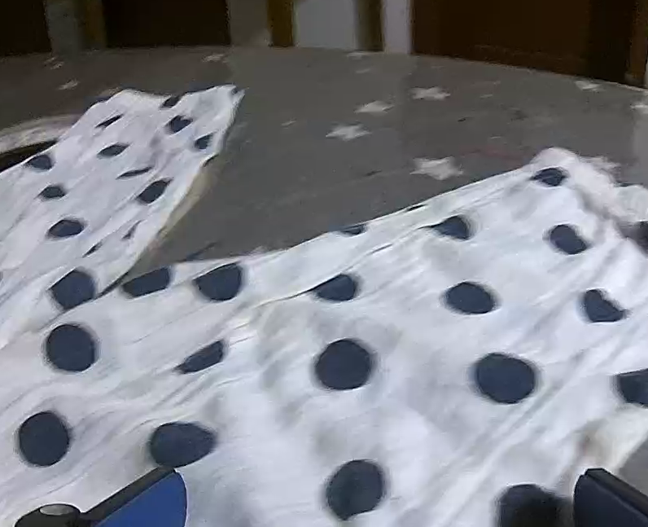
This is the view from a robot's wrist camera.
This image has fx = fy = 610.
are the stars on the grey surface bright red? no, the stars are a pale whitish colour.
What's the distance from my viewpoint to point x=316, y=32? Tell me briefly. About 91.7 inches.
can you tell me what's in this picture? a white cloth item with dark polka dots is spread out on a grey surface with pale stars, with the gripper's fingers at the bottom edge.
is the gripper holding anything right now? it doesn't look like it's gripping anything, its open fingers are just over the fabric.
